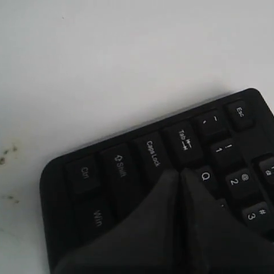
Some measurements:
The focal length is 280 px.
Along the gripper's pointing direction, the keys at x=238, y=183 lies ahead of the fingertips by 2.9 cm.
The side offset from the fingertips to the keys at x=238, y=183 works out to 3.2 cm to the right.
